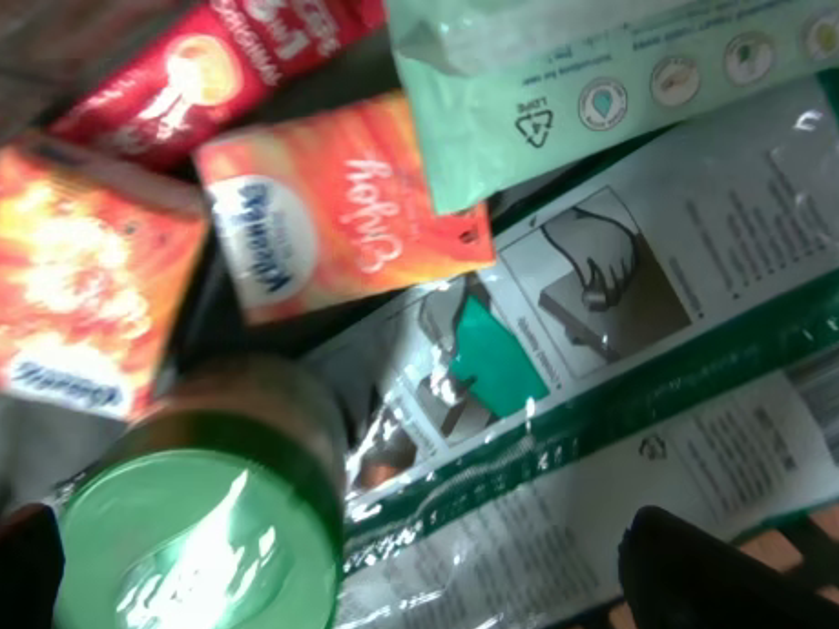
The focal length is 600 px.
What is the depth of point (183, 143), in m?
0.163
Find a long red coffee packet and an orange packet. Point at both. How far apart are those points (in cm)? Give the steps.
Long red coffee packet: pixel (245, 44), depth: about 15.3 cm
Orange packet: pixel (334, 234), depth: about 15.9 cm
Offset across the image: about 5.4 cm
Depth offset = 15.9 - 15.3 = 0.6 cm
Straight-line distance = sqrt(offset across the image^2 + depth offset^2) = sqrt(5.4^2 + 0.6^2) = 5.4 cm
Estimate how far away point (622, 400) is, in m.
0.187
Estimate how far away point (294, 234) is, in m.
0.158
